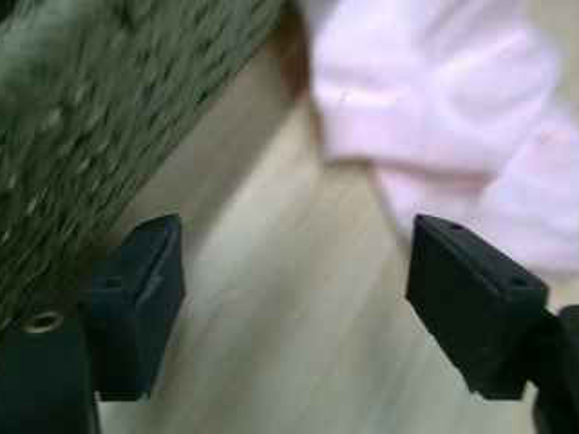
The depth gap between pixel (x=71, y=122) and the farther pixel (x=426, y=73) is 7.5cm.
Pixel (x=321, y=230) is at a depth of 13.8cm.
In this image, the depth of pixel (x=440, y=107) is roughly 14.8cm.
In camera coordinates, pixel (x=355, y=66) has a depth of 14.2cm.
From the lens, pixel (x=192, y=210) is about 12.8cm away.
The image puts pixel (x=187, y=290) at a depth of 12.0cm.
